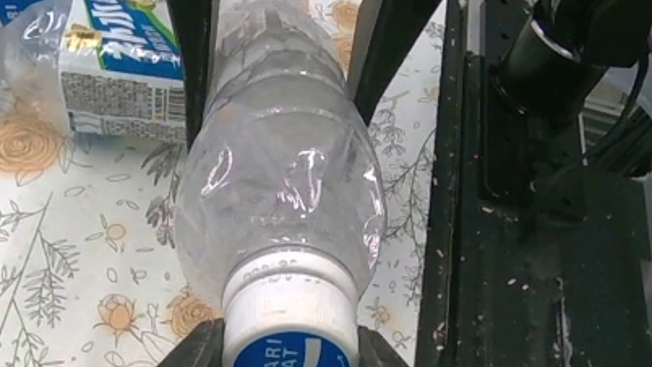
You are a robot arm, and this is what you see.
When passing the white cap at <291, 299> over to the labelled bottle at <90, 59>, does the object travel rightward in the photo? no
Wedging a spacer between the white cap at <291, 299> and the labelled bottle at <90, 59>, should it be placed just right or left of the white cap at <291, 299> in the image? left
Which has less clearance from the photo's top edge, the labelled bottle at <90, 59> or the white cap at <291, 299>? the labelled bottle
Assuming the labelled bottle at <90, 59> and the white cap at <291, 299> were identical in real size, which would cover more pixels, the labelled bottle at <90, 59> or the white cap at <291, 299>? the white cap
